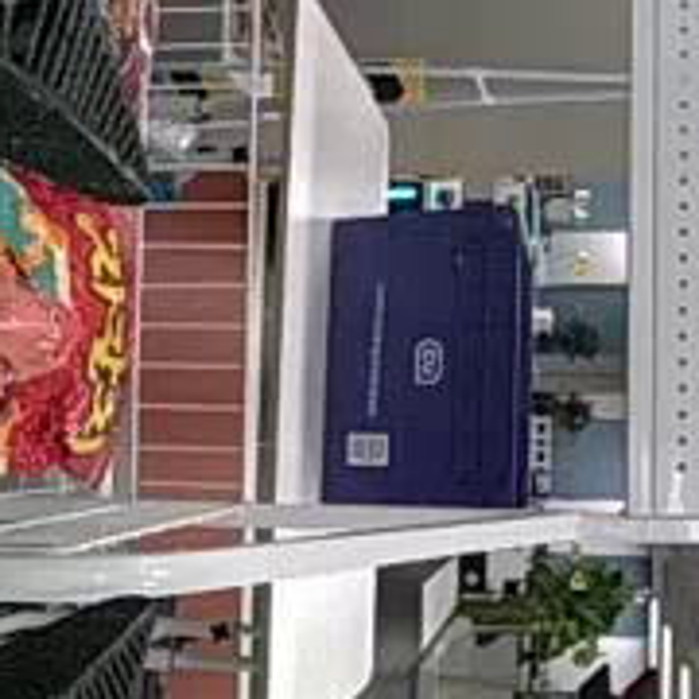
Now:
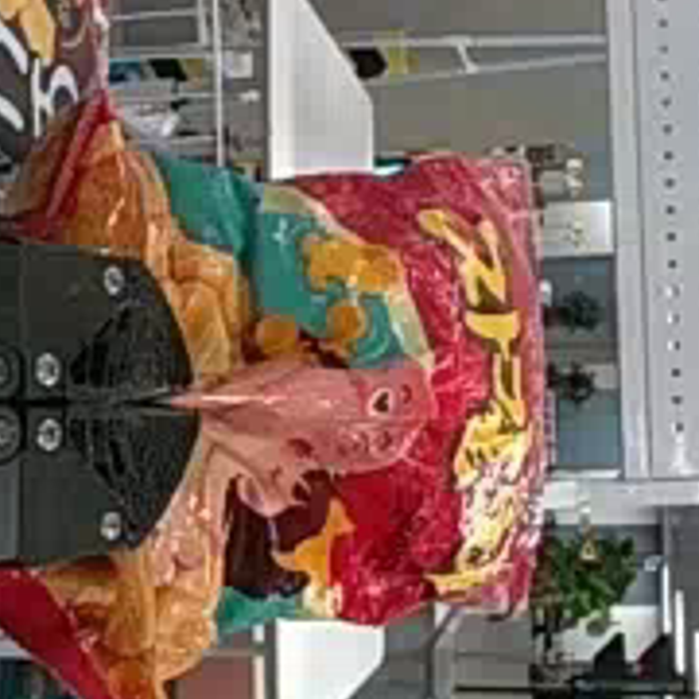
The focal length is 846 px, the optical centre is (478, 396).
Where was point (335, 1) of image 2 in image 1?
[359, 30]
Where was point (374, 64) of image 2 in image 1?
[393, 89]
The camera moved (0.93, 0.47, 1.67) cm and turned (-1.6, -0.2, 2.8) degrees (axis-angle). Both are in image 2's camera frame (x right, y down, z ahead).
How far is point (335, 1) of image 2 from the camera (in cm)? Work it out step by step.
Same point in image 1: (359, 30)
Lens distortion: small
Without the rotation = (359, 30) rotated by (1.6, 0.2, -2.8) degrees = (342, 8)
Parallax in x = 342 - 335 = 7 px, too small to triangulate
Depth ≈ 229.9 cm
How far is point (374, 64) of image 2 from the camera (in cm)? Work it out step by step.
Same point in image 1: (393, 89)
Lens distortion: small
Without the rotation = (393, 89) rotated by (1.6, 0.2, -2.8) degrees = (379, 67)
Parallax in x = 379 - 374 = 5 px, too small to triangulate
Depth ≈ 215.9 cm
